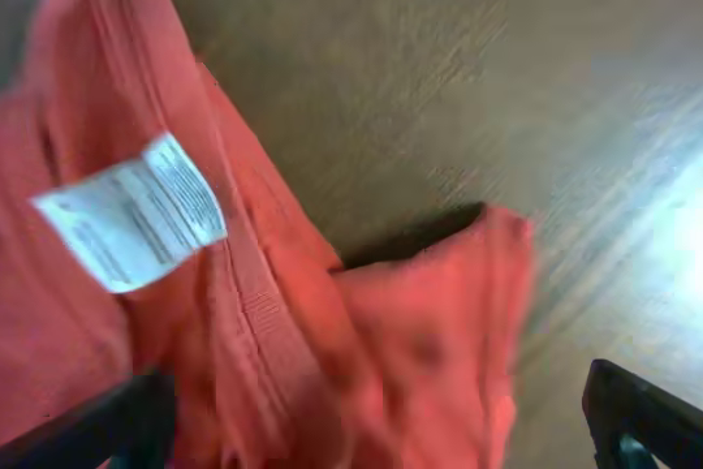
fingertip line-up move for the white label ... Left: 7.6 cm / up: 2.0 cm.
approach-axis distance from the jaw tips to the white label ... 5.0 cm.
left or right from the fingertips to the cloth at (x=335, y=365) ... Left.
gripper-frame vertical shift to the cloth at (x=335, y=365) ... Down: 3.9 cm.
